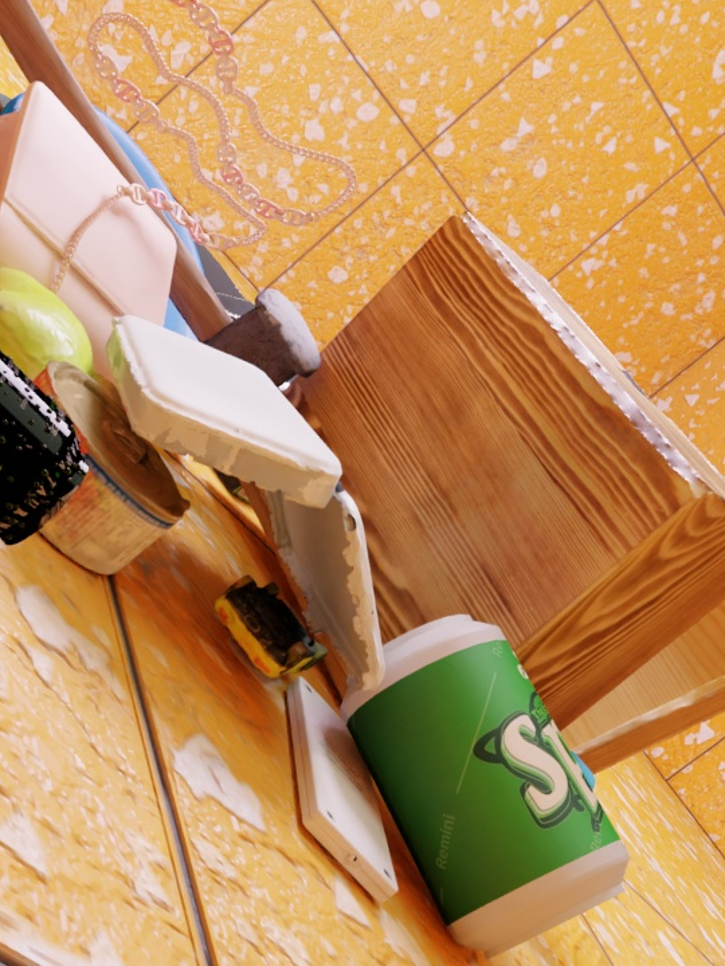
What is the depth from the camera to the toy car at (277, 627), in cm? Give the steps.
Edges: (231, 584), (301, 672)
Real size across the line of sight ≈ 5.6 cm
Size in pixels = sqrt((301 - 231)^2 + (672 - 584)^2) = 112 px
Focal length ≈ 1230 px
Depth = focal length * real size / size in pixels = 1230 * 5.6 / 112 = 61.5 cm
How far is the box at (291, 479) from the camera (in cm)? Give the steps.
Edges: (109, 335), (384, 668)
Real size across the line of sight ≈ 20.7 cm
Size in pixels = sqrt((384 - 109)^2 + (668 - 335)^2) = 432 px
Depth = focal length * real size / size in pixels = 1230 * 20.7 / 432 = 58.9 cm
